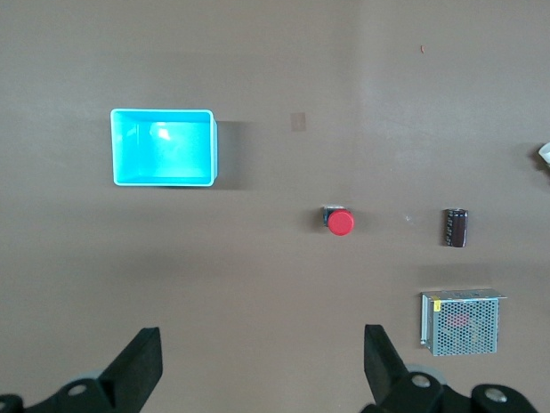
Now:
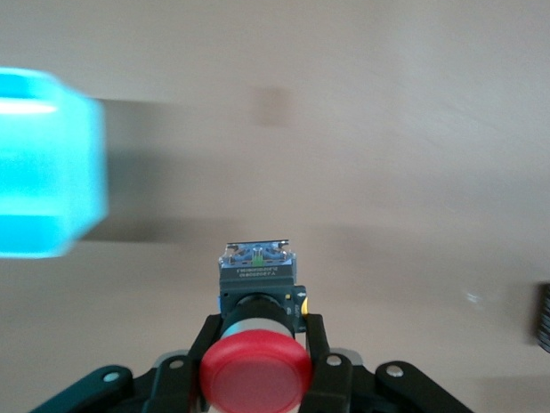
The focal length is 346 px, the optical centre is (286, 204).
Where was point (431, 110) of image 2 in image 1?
[376, 120]
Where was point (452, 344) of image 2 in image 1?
[399, 244]
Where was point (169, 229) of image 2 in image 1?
[250, 183]
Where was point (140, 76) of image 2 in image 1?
[237, 110]
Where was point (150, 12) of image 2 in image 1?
[242, 82]
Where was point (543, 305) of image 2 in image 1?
[448, 222]
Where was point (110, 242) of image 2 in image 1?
[222, 190]
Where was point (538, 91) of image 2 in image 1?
[431, 108]
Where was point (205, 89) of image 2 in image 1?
[267, 115]
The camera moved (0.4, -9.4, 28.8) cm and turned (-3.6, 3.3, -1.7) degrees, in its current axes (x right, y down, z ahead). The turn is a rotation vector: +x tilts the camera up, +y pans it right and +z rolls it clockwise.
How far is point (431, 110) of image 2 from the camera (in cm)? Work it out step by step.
Same point in image 1: (376, 120)
Lens distortion: small
Without the rotation = (376, 120) rotated by (3.6, -3.3, 1.7) degrees = (359, 100)
Shift in x = 359 - 431 = -72 px
Pixels from centre = 359 - 286 = 73 px
Depth = (focal length * move right - pixels from centre * move ahead) / shift = (346 * 0.4 - 73 * 28.8) / (-72) = (138.4 - 2102.4) / (-72) = -1964 / (-72) = 27.3 cm
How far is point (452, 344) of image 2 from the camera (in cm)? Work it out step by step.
Same point in image 1: (399, 244)
Lens distortion: small
Without the rotation = (399, 244) rotated by (3.6, -3.3, 1.7) degrees = (376, 225)
Shift in y = 225 - 344 = -119 px
Pixels from centre = 225 - 204 = 21 px
Depth = (focal length * move down - pixels from centre * move ahead) / shift = (346 * (-9.4) - 21 * 28.8) / (-119) = (-3252.4 - 604.8) / (-119) = -3857.2 / (-119) = 32.4 cm
